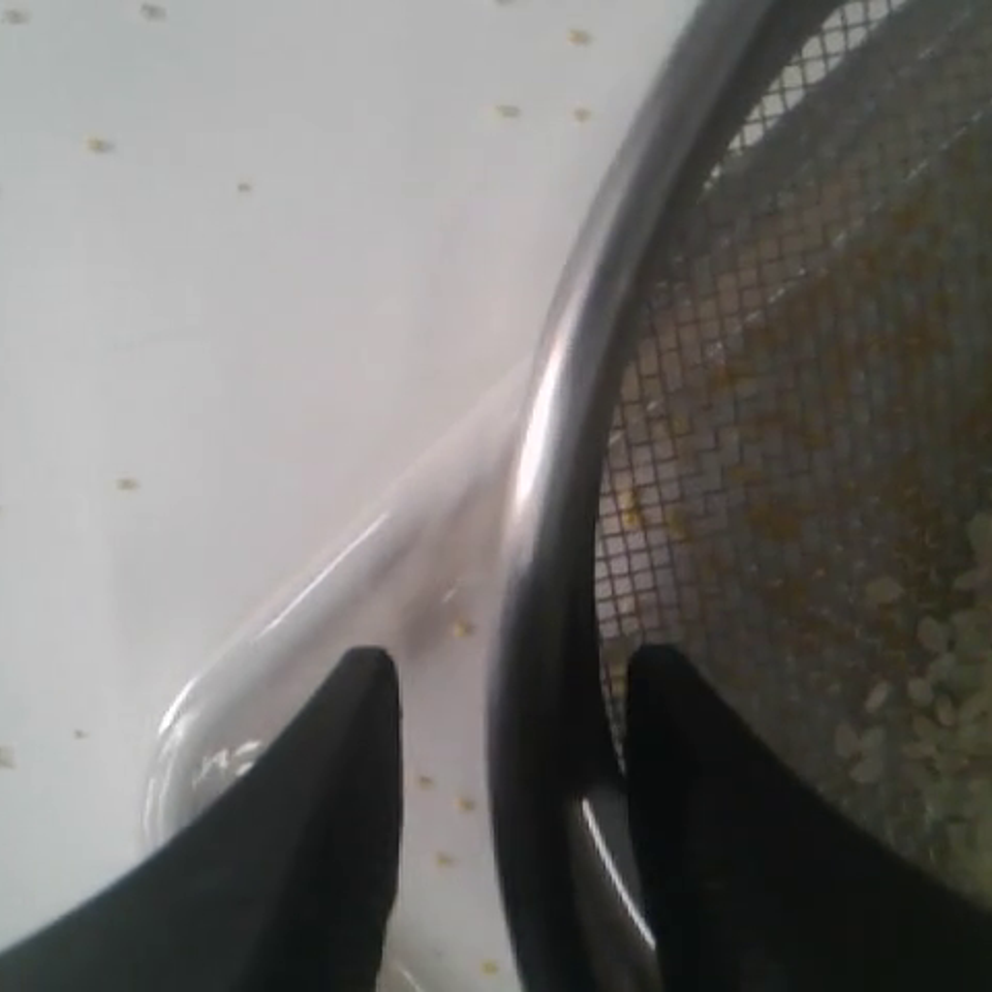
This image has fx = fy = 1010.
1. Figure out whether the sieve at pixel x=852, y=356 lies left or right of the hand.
right
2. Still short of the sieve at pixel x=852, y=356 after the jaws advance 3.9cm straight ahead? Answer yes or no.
no
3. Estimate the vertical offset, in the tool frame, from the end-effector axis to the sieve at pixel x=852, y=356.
3.7cm up
